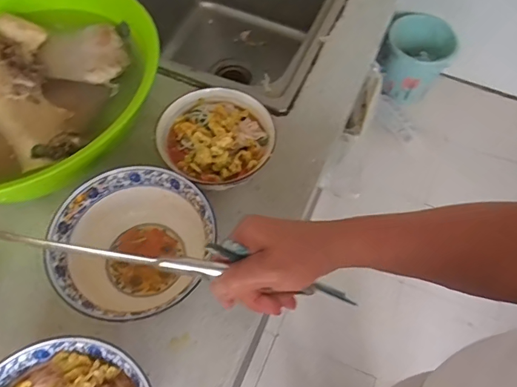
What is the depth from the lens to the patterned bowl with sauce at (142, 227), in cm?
50.4
